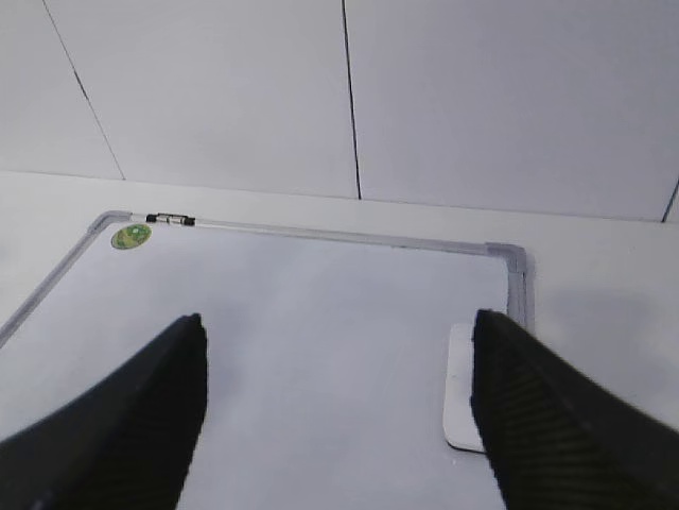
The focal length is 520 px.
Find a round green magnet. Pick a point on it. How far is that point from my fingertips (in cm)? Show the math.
Where the fingertips would meet: at (336, 344), depth ~ 12.1 cm
Round green magnet: at (133, 236), depth ~ 75.4 cm
Forward = object depth - fingertip depth = 75.4 - 12.1 = 63.3 cm
Right of the fingertips ~ -30.0 cm
Down from the fingertips ~ -2.4 cm
Distance = sqrt(forward**2 + right**2 + down**2) = sqrt(63.3**2 + (-30.0)**2 + (-2.4)**2) = 70.1 cm
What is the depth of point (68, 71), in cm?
76.2
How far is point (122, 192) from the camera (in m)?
0.86
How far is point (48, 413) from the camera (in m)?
0.55
